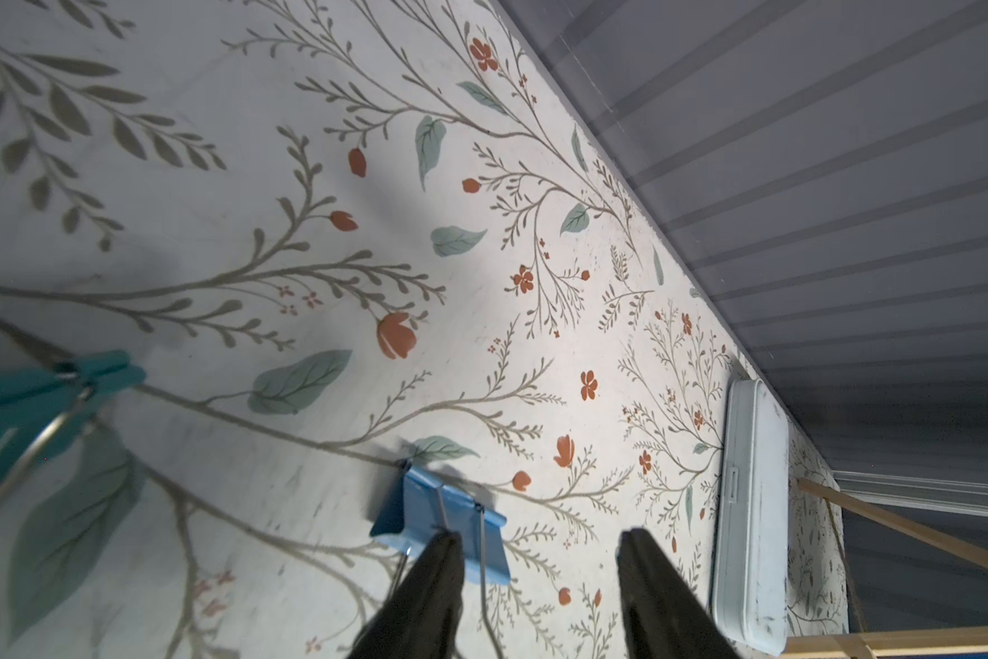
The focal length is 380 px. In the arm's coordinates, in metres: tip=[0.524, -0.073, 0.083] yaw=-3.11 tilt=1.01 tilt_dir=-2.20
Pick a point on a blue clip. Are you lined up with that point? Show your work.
Blue clip: at (426, 507)
Going straight down, the gripper lands at: (433, 519)
Offset right in the picture ≈ -0.003 m
Offset up in the picture ≈ 0.004 m
Picture right, in the arm's axes = (cos(yaw), sin(yaw)) = (cos(-3.11), sin(-3.11)) = (-1.000, -0.032)
Picture up, in the arm's axes = (-sin(yaw), cos(yaw)) = (0.032, -1.000)
Move = offset right × picture right + offset up × picture up = -0.003 × (-1.000, -0.032) + 0.004 × (0.032, -1.000) = (0.003, -0.004) m
Goal = tip + move = (0.524, -0.073) + (0.003, -0.004) = (0.527, -0.077) m
Distance to move = √(0.003² + (-0.004)²) = 0.005 m
Lined up (within 0.02 m)? 0.005 < 0.02, so yes
